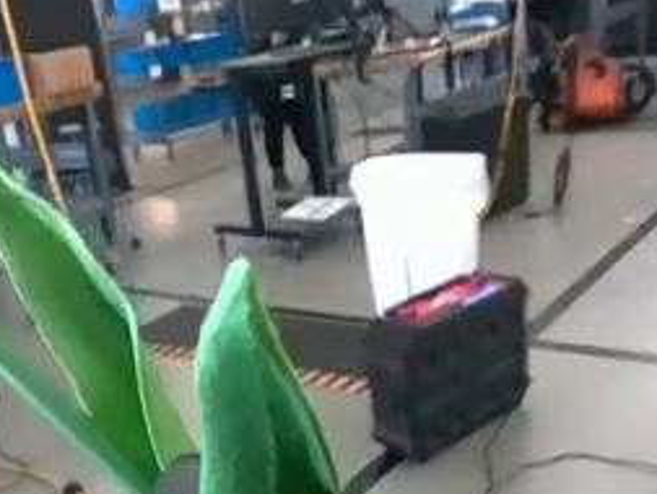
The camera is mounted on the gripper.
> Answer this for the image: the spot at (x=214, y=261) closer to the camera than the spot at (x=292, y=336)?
No.
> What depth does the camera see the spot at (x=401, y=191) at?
About 3.02 m from the camera.
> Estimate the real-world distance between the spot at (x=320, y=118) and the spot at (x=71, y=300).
roughly 4.61 m
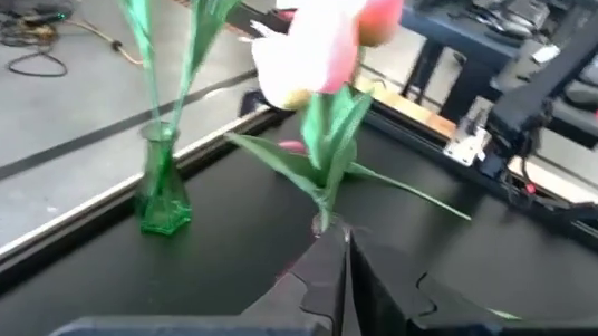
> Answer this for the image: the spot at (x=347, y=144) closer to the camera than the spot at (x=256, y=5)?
Yes.
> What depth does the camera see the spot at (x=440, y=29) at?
About 0.91 m from the camera.
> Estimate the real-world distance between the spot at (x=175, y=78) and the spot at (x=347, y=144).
roughly 2.26 m
